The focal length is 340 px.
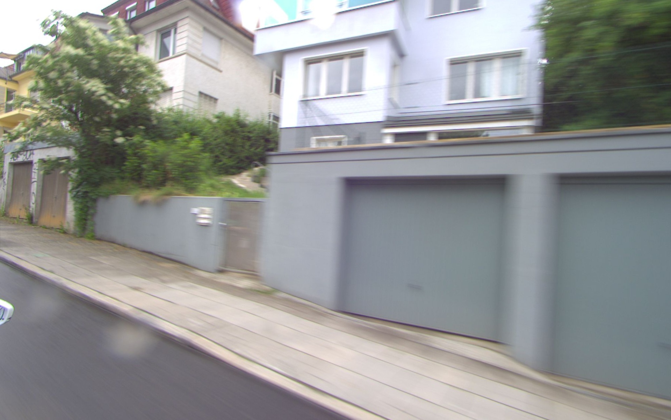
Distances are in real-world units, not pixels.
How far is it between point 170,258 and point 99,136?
180 inches

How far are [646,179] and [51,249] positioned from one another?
10.5m

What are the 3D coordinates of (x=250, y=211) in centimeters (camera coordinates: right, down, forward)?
(-169, -15, 677)

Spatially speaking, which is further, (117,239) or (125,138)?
(125,138)

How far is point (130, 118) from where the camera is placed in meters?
10.7

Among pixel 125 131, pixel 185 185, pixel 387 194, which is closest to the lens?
pixel 387 194

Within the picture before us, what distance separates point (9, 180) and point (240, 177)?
8661mm

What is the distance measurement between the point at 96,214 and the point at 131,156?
1776 mm

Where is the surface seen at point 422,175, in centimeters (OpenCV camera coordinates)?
(126, -62, 510)

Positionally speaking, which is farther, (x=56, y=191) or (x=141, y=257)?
(x=56, y=191)

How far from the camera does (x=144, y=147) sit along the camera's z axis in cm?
965

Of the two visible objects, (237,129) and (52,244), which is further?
(237,129)

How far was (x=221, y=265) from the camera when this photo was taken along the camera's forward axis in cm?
710

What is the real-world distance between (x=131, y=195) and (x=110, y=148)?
6.74ft

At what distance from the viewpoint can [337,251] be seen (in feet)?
18.9

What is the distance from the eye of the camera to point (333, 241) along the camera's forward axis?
19.0 ft

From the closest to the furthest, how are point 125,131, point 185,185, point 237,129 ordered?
point 185,185
point 125,131
point 237,129

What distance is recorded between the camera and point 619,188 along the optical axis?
4.19 metres

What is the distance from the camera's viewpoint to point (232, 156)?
14.3m

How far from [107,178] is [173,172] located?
237 cm

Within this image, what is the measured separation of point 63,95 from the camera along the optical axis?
31.2 feet

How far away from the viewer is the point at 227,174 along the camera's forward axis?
14139mm

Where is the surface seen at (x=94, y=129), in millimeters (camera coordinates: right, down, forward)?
(-6661, -2366, 9456)
